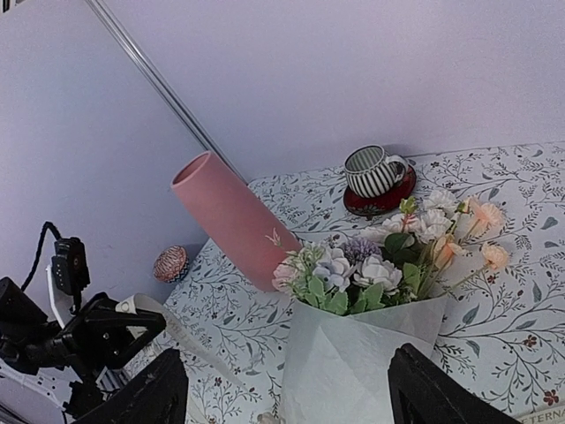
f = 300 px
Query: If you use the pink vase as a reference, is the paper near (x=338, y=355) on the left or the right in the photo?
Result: Right
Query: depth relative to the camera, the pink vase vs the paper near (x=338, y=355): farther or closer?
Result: Farther
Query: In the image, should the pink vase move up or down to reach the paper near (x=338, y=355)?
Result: Down
